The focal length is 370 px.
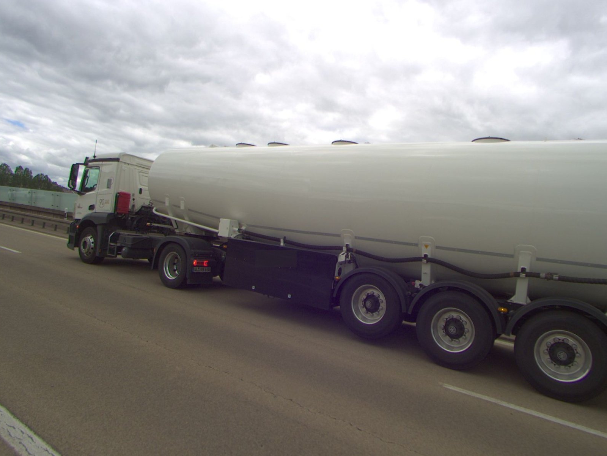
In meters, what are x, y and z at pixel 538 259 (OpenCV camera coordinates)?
(3.09, 0.39, 4.74)

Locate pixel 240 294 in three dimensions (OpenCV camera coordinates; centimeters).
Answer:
(-150, 152, 899)

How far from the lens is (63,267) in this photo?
382 inches

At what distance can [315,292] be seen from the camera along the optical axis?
6453mm

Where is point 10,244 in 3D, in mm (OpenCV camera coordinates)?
(-10212, 578, 13688)

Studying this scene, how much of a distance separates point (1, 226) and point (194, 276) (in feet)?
58.5

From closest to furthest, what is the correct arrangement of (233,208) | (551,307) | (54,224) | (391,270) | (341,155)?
(551,307) < (391,270) < (341,155) < (233,208) < (54,224)

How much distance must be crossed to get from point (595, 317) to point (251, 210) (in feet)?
20.2

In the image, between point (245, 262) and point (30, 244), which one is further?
point (30, 244)

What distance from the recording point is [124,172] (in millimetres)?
10074

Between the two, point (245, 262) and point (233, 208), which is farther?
point (233, 208)

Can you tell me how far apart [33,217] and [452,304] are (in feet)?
74.9

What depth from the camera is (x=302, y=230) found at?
22.6 ft

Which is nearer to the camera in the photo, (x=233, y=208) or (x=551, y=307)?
(x=551, y=307)

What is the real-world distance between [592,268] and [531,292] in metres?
0.87

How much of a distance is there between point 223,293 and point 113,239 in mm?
3504

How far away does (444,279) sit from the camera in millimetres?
5774

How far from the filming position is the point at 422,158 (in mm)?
5832

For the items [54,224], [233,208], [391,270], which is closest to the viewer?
[391,270]

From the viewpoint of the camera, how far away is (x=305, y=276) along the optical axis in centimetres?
655

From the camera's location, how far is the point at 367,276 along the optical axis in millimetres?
6231

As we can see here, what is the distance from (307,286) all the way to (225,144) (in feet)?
14.5

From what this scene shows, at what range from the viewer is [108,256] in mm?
10016
